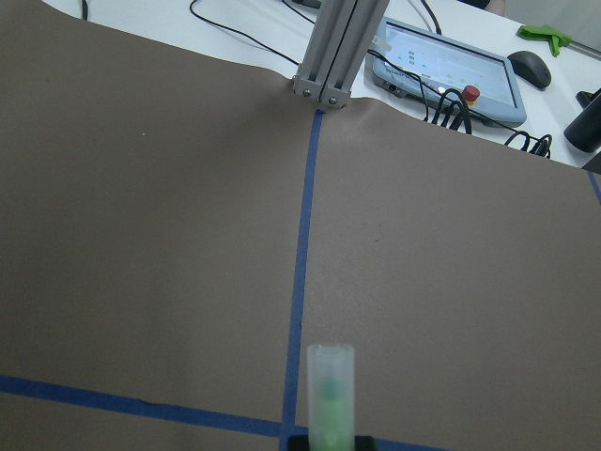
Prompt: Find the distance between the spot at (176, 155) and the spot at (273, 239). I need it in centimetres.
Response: ~12.8 centimetres

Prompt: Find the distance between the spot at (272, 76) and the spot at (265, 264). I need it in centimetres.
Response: ~26.5 centimetres

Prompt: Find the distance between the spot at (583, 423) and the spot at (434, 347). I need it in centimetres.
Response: ~14.5 centimetres

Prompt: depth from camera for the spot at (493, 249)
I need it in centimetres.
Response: About 46.8 centimetres.

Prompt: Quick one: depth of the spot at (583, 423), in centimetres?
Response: It's 37.5 centimetres away.

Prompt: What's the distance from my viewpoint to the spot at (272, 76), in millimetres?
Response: Maybe 532 millimetres.

